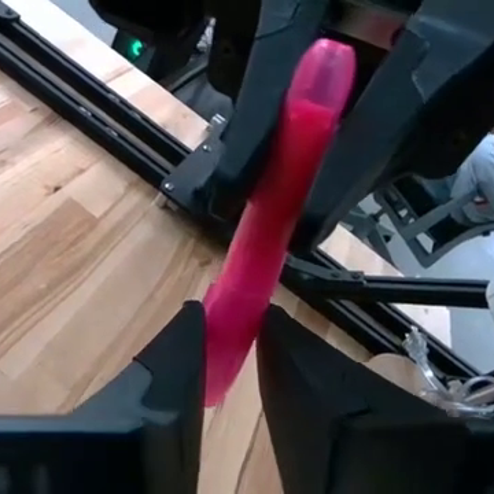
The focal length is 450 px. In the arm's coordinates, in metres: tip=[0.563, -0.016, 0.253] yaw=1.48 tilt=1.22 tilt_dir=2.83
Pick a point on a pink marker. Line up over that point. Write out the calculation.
Pink marker: pixel (240, 290)
Spot straight below the gripper: (237, 328)
Offset right in the image ≈ -0.010 m
Offset up in the image ≈ -0.004 m
Image right, in the arm's axes = (cos(yaw), sin(yaw)) = (cos(1.48), sin(1.48)) = (0.091, 0.996)
Image up, in the arm's axes = (-sin(yaw), cos(yaw)) = (-0.996, 0.091)
Move = offset right × image right + offset up × image up = -0.010 × (0.091, 0.996) + (-0.004) × (-0.996, 0.091) = (0.003, -0.010) m
Goal = tip + move = (0.563, -0.016) + (0.003, -0.010) = (0.566, -0.026) m
Distance to move = √(0.003² + (-0.010)²) = 0.010 m
Lined up already (within 0.02 m)? 0.010 < 0.02, so yes
